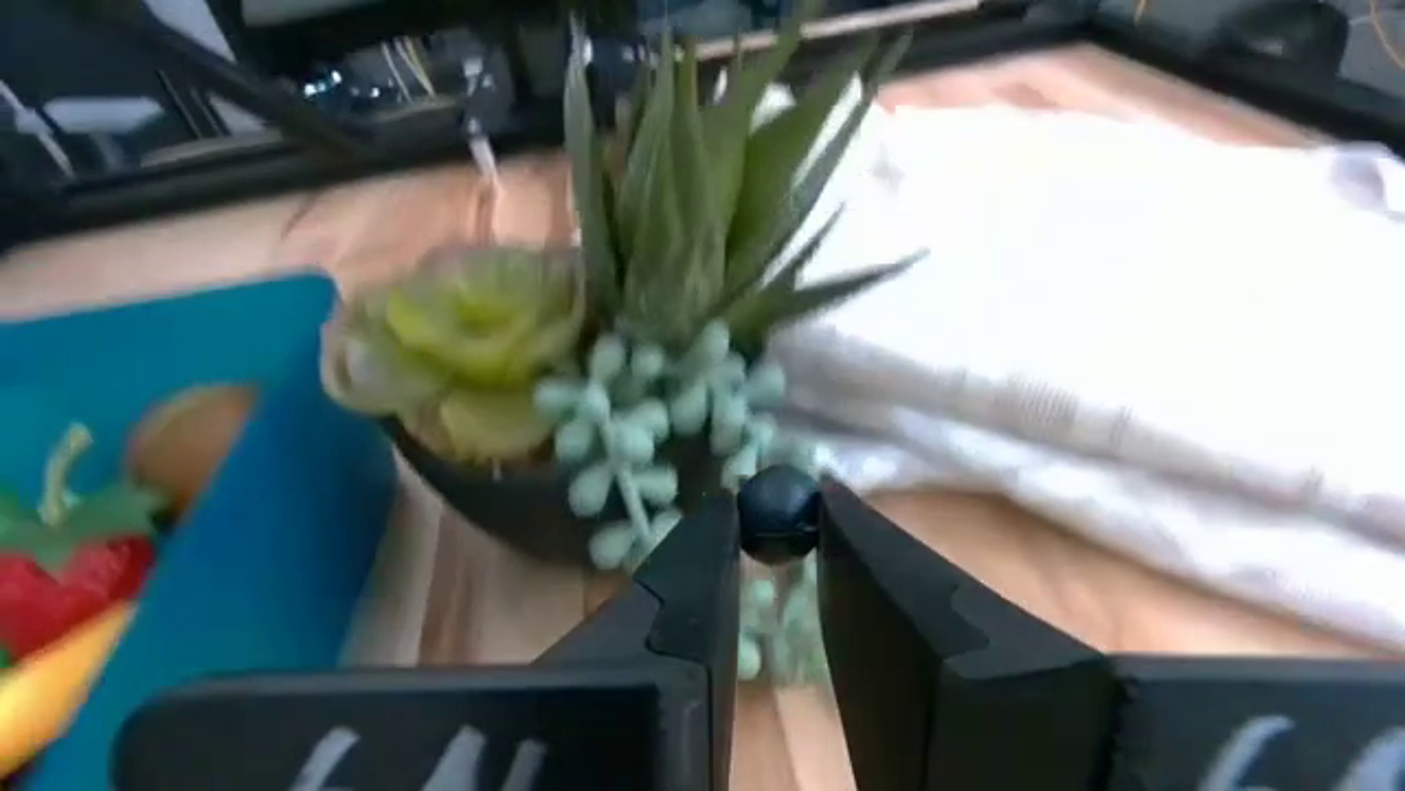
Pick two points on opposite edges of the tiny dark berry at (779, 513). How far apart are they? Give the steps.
Real span ~ 1.4 cm
Edge pixels: (779, 466), (779, 563)
Apparent span = 563 - 466 = 97 px
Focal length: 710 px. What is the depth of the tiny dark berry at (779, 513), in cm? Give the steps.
Depth = focal length * real span / apparent span = 710 * 1.4 / 97 = 10.2 cm
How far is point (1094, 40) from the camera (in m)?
0.50
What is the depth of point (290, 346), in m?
0.21
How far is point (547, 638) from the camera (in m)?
0.18
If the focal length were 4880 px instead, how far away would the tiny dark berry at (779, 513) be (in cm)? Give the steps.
Depth = focal length * real span / apparent span = 4880 * 1.4 / 97 = 70.4 cm
